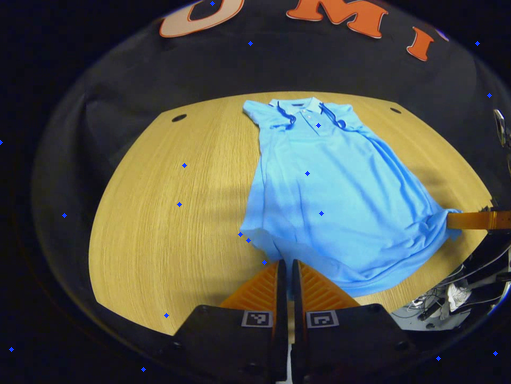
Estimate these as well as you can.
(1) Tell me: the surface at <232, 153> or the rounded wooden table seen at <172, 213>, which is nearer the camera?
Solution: the rounded wooden table seen at <172, 213>
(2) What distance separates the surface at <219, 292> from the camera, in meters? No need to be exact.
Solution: approx. 0.17 m
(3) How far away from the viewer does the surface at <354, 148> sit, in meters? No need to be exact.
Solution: approx. 0.30 m
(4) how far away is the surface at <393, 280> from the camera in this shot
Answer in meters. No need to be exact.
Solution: approx. 0.13 m
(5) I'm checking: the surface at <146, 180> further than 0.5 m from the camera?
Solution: no
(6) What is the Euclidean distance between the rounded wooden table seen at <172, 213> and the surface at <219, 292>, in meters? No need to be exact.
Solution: approx. 0.16 m
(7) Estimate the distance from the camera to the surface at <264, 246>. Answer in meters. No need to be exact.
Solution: approx. 0.19 m
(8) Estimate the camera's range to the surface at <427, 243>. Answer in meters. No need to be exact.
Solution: approx. 0.14 m
